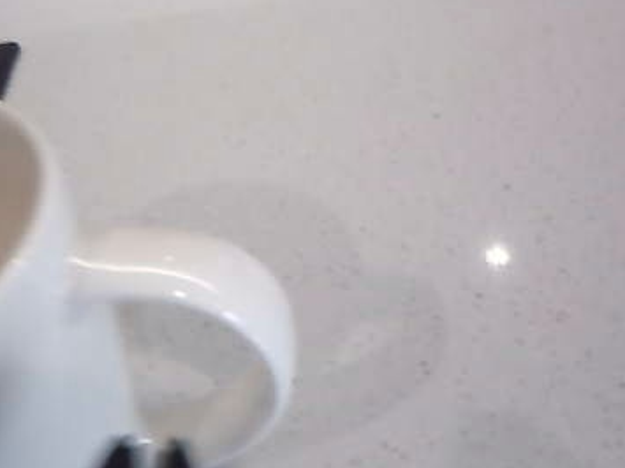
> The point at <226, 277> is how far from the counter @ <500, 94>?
Close to 177 millimeters.
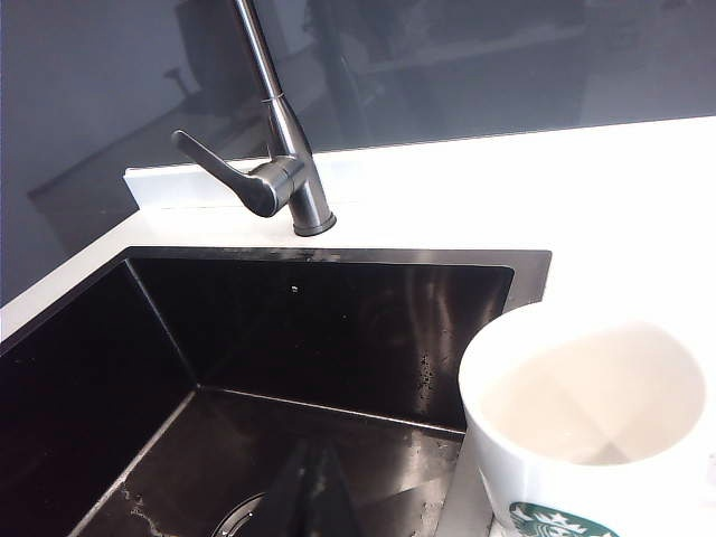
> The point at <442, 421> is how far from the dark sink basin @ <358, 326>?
Close to 137 millimeters.
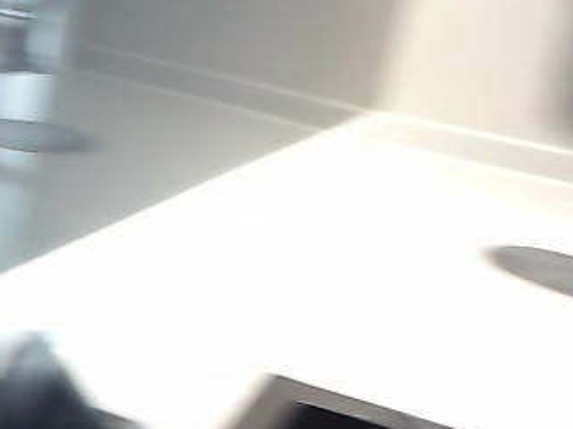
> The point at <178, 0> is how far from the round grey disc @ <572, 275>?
Close to 476 millimeters.
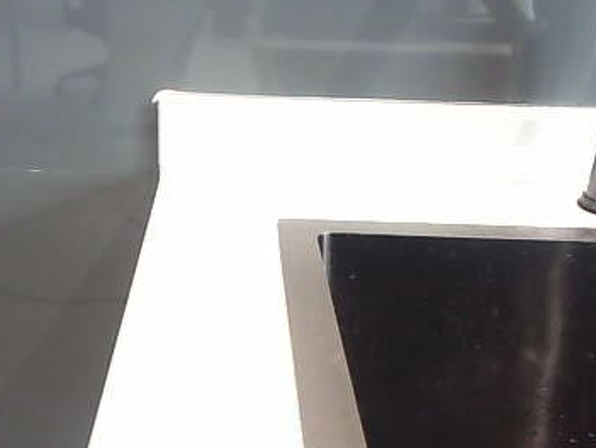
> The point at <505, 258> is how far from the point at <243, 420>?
Close to 268 millimeters.
